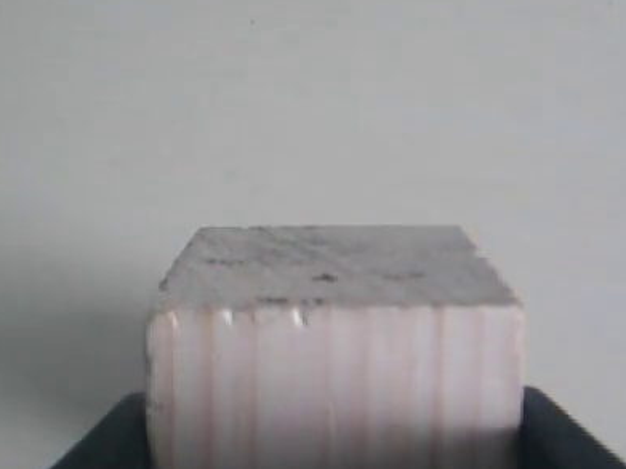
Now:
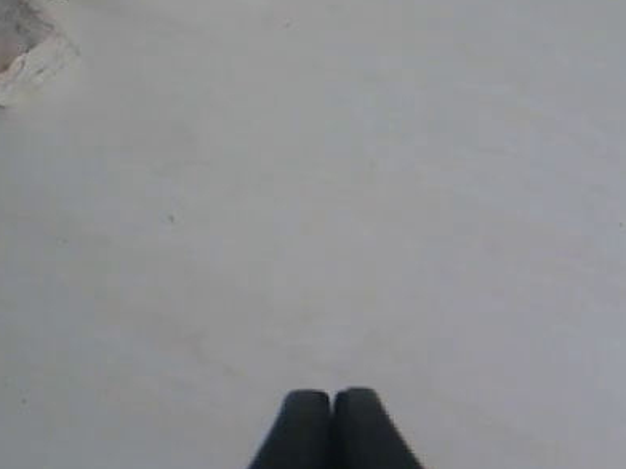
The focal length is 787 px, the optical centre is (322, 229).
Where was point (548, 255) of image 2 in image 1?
out of view
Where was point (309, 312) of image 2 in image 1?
out of view
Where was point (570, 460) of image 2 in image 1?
out of view
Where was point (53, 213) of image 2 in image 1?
out of view
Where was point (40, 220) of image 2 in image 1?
out of view
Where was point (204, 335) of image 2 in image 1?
out of view
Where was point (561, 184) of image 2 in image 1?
out of view
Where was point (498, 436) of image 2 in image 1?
out of view
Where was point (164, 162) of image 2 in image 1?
out of view
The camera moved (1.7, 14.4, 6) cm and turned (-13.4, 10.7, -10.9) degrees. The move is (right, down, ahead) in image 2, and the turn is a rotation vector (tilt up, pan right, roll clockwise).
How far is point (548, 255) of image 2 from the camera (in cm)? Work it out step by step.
Same point in image 1: out of view, so can't triangulate
Estimated depth ≈ 35.2 cm
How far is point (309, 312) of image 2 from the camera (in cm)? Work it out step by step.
Same point in image 1: out of view, so can't triangulate
Estimated depth ≈ 34.5 cm
